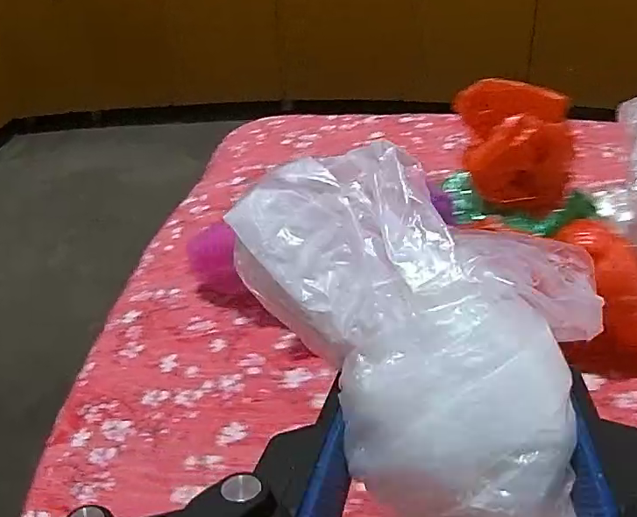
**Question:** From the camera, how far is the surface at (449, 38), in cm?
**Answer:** about 144.1 cm

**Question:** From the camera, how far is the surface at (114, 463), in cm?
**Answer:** about 21.1 cm

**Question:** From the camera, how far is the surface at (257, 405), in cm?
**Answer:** about 22.9 cm

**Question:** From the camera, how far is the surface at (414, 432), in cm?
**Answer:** about 9.4 cm

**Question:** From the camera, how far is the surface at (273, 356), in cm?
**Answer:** about 25.2 cm

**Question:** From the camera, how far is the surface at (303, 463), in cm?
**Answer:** about 8.9 cm

